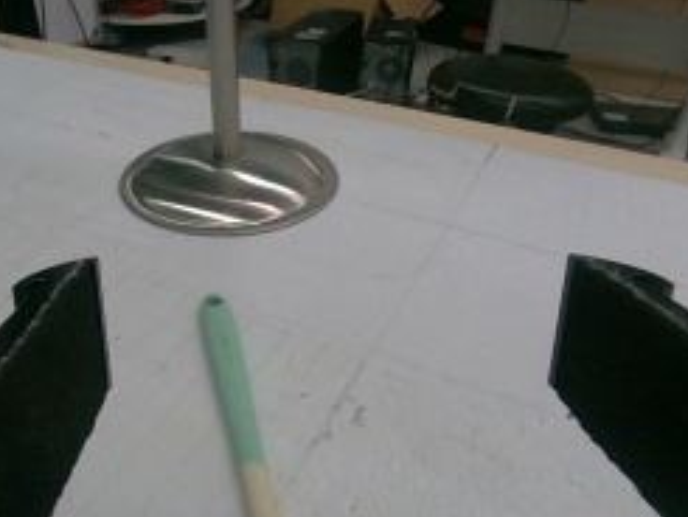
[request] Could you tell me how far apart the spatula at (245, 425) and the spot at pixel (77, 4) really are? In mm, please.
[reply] approx. 2624 millimeters
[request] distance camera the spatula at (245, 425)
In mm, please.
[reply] approx. 243 millimeters
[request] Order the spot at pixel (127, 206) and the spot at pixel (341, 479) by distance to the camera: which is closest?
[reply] the spot at pixel (341, 479)
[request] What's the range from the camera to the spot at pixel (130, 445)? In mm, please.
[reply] approx. 230 millimeters
